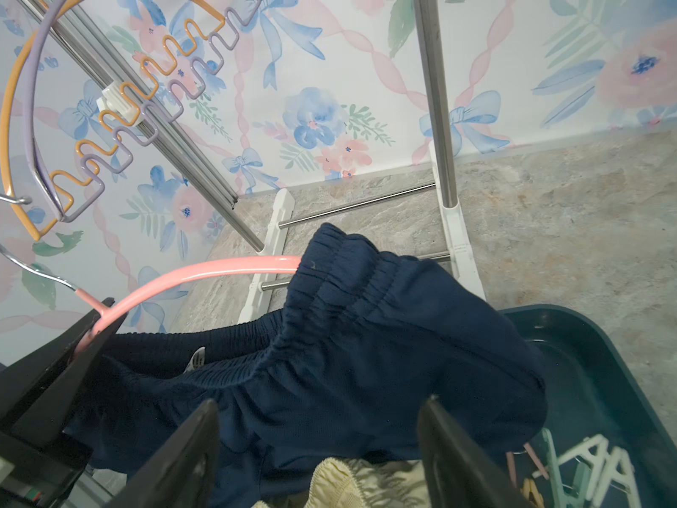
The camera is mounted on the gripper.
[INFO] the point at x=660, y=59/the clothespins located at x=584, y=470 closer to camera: the clothespins located at x=584, y=470
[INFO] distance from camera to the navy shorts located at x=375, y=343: 173 millimeters
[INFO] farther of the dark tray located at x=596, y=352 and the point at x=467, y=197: the point at x=467, y=197
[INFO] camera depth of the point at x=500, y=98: 539 millimeters
